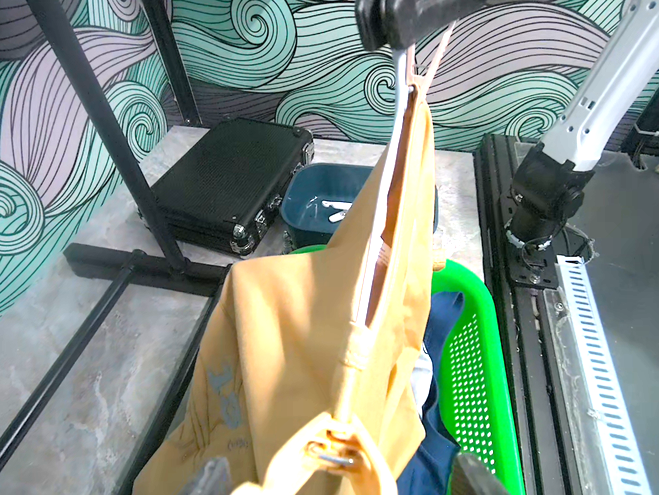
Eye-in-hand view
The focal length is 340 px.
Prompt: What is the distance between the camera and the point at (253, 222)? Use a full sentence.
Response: From the lens, the point at (253, 222) is about 548 mm away.

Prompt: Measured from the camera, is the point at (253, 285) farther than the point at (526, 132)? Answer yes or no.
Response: no

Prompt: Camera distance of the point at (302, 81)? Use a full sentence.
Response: The point at (302, 81) is at a depth of 802 mm.

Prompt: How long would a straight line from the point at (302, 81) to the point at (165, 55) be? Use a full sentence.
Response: The distance of the point at (302, 81) from the point at (165, 55) is about 311 mm.

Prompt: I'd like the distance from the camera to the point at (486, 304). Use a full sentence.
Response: From where the picture was taken, the point at (486, 304) is about 376 mm away.

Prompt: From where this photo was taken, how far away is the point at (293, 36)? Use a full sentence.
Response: The z-distance from the camera to the point at (293, 36) is 743 mm.

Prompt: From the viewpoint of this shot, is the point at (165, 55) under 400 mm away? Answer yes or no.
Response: no

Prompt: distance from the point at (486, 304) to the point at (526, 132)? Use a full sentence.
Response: Going straight from the point at (486, 304) to the point at (526, 132) covers 556 mm.

